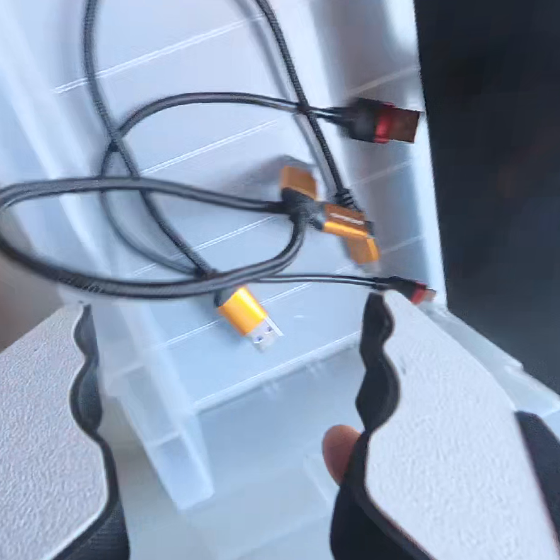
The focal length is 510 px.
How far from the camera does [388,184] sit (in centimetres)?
22.8

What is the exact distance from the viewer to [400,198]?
23.3 centimetres

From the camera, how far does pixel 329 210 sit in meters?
0.205

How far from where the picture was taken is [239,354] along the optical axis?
0.756 ft

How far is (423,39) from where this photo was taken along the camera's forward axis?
0.200m

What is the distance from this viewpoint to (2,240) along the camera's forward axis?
122 millimetres

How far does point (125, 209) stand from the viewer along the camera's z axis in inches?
7.53

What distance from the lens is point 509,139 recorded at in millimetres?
177

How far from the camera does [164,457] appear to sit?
6.91 inches

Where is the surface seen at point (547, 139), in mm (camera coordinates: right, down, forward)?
(76, -39, 163)
